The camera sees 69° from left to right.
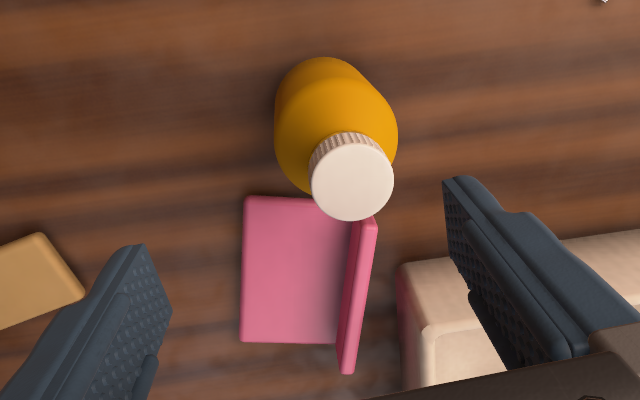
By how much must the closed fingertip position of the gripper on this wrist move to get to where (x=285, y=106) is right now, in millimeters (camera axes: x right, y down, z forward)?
(-11, -61, 75)

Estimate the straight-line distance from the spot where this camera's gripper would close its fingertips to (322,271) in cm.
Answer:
20.6

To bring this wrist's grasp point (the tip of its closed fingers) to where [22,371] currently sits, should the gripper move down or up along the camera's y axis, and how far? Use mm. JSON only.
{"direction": "down", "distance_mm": 21}

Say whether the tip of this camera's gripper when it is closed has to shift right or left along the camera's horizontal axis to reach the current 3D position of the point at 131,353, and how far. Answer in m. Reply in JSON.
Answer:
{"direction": "left", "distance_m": 0.044}

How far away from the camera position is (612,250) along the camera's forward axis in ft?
1.14

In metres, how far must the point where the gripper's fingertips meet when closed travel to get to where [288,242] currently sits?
0.19

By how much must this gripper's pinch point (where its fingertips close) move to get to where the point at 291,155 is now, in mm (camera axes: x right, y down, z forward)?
(-7, -37, 70)

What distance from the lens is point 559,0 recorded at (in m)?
0.30

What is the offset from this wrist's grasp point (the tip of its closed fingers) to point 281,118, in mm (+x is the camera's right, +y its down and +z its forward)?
(-12, -55, 74)

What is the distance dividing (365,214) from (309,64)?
12.3 centimetres

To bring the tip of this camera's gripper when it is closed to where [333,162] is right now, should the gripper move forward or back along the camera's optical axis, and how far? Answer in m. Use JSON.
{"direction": "forward", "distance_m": 0.029}

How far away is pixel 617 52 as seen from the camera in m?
0.31

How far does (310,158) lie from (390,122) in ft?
0.17

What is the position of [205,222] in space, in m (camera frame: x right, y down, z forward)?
(-0.084, 0.016, 0.341)

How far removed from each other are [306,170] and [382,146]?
0.122 feet

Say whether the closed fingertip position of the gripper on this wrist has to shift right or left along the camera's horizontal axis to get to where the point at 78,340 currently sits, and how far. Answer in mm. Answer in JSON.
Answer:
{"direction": "left", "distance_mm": 49}

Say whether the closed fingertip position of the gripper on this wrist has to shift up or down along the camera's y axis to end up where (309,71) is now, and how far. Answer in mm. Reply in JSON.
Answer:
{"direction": "up", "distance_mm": 86}

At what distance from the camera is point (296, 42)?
0.968ft

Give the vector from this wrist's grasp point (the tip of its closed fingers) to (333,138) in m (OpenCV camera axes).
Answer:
(0.012, -0.041, 0.038)

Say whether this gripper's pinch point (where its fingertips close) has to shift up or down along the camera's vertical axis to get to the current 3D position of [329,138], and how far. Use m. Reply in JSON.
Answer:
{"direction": "up", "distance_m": 0.041}
